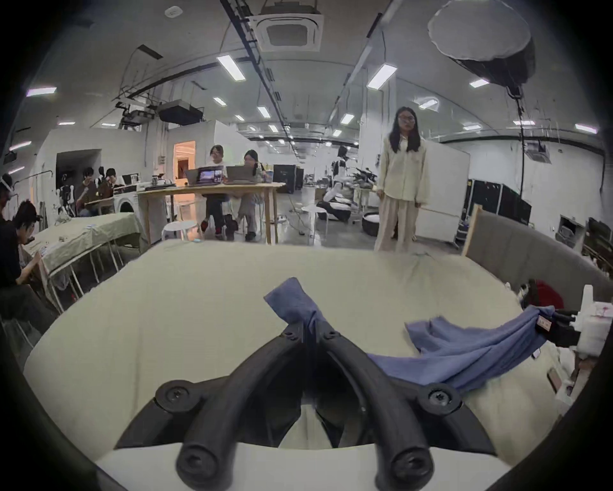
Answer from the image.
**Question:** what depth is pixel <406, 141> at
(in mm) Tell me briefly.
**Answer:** From the viewpoint of this photo, pixel <406, 141> is 1232 mm away.

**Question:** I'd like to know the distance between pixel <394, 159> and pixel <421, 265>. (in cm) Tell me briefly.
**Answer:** Pixel <394, 159> and pixel <421, 265> are 100.4 cm apart.

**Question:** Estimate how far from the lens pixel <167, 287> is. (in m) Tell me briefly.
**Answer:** Relative to the camera, pixel <167, 287> sits at a depth of 0.491 m.

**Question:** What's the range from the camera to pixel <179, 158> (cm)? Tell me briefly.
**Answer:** Seen from the camera, pixel <179, 158> lies at a depth of 541.0 cm.

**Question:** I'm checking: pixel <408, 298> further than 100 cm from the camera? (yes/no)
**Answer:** No.

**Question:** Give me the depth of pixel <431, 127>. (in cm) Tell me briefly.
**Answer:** The range from the camera to pixel <431, 127> is 523.4 cm.

